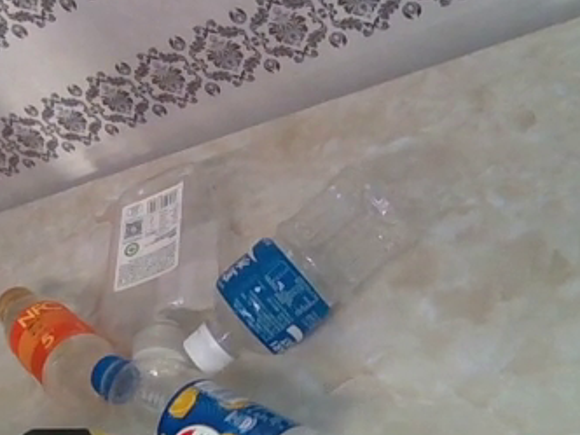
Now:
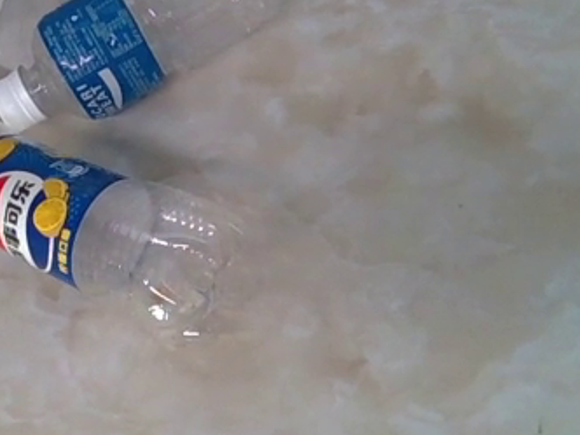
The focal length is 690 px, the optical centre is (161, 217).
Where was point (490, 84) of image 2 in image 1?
out of view
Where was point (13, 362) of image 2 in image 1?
out of view
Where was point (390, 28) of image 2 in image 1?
[512, 219]
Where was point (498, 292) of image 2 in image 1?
out of view
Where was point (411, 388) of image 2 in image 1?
out of view
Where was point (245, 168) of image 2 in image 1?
[412, 364]
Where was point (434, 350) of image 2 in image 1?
out of view
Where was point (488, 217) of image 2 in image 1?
out of view
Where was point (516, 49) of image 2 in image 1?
out of view
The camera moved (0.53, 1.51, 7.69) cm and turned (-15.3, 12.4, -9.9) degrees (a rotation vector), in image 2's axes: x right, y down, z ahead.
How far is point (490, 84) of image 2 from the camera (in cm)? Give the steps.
Match in image 1: out of view, so can't triangulate
Depth by eye ~ 32.5 cm
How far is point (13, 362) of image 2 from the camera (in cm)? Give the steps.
Match in image 1: out of view, so can't triangulate
Depth by eye ~ 34.3 cm
